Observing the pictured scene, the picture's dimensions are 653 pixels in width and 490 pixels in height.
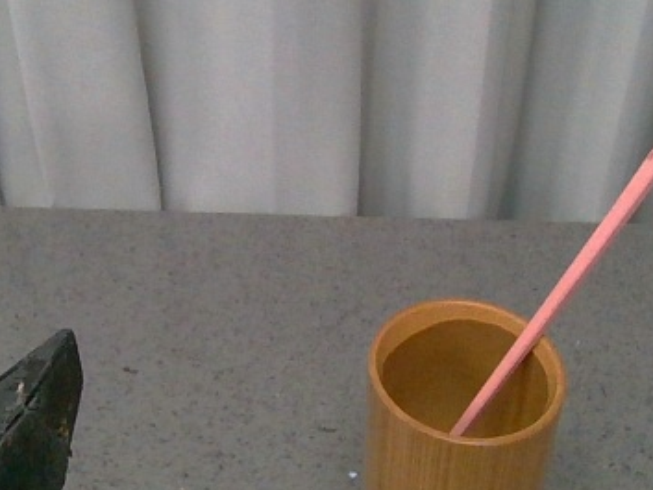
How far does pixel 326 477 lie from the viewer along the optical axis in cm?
42.4

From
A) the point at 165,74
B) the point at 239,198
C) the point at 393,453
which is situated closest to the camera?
the point at 393,453

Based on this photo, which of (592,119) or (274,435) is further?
(592,119)

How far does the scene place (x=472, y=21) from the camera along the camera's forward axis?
21.35 inches

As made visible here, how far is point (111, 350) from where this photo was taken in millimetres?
502

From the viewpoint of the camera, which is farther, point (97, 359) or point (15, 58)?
point (15, 58)

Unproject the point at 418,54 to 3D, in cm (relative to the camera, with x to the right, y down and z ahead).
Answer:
(7.4, -15.3, 58.2)

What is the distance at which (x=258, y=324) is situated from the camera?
0.524m

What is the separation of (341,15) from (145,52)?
0.537 feet

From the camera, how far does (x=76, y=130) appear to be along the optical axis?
1.929 feet

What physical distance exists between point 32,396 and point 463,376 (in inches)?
11.74

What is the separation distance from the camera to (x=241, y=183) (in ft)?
2.062

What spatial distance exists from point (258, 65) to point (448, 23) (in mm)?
149

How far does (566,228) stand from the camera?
2.066ft

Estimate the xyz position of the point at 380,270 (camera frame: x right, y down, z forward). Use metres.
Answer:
(0.041, 0.019, 0.576)

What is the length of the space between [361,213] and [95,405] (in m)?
0.307

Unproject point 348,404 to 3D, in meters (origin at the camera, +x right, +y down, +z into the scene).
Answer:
(0.013, 0.098, 0.468)

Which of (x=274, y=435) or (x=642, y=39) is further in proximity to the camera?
(x=642, y=39)

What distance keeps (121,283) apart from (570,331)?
32.9cm

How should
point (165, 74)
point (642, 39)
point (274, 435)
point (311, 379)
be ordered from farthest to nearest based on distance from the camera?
point (165, 74)
point (642, 39)
point (311, 379)
point (274, 435)

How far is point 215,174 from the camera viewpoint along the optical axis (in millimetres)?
631

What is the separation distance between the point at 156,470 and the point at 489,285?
0.911 feet

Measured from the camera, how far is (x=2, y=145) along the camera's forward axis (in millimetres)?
622
